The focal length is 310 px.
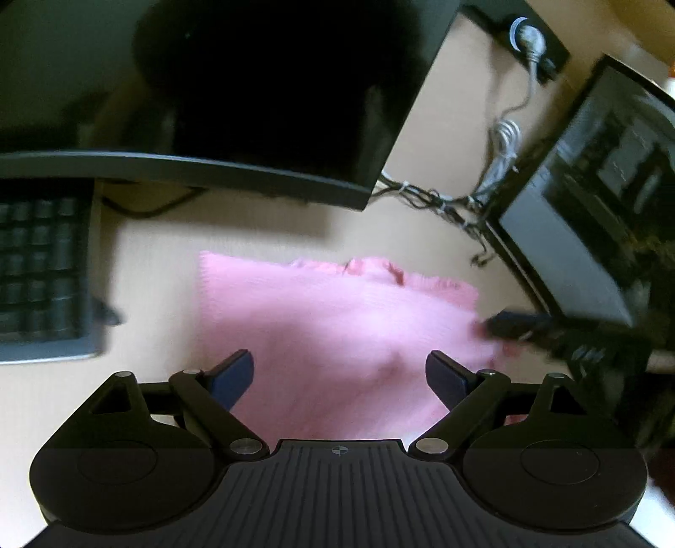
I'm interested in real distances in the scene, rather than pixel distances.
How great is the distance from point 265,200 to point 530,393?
28.0 cm

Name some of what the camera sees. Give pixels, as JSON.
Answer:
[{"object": "black keyboard", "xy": [40, 269]}]

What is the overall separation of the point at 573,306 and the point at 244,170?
0.47 m

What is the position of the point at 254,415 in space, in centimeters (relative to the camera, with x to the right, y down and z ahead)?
(-5.0, 7.9, 16.9)

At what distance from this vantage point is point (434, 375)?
12.4 centimetres

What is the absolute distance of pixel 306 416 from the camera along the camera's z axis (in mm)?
177

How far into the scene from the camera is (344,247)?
11.82 inches

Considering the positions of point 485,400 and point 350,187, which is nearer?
point 485,400

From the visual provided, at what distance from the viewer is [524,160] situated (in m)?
0.47

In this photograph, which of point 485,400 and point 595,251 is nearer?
point 485,400

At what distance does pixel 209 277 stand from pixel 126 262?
0.07m

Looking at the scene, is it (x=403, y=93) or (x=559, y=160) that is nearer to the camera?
(x=403, y=93)

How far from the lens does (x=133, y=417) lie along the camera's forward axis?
0.202 ft

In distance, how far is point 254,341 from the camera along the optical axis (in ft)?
0.66

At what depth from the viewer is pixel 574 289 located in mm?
379

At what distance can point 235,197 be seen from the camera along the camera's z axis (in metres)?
0.28

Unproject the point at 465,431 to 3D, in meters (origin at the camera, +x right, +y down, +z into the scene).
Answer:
(0.030, 0.036, 0.064)

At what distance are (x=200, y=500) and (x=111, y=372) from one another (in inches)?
5.94
